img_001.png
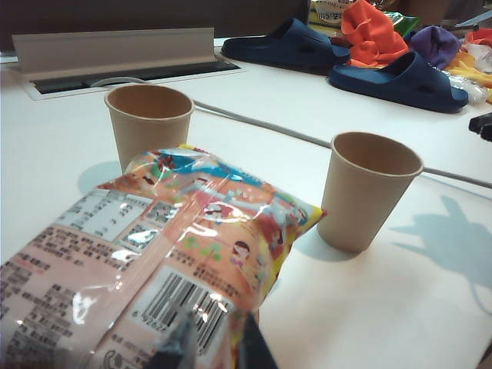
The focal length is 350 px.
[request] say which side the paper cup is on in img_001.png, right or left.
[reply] Right.
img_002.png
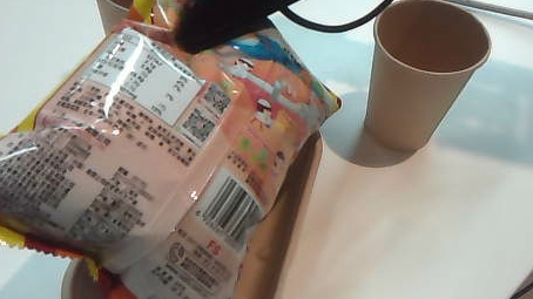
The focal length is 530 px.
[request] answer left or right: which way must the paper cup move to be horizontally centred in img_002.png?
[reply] Left.
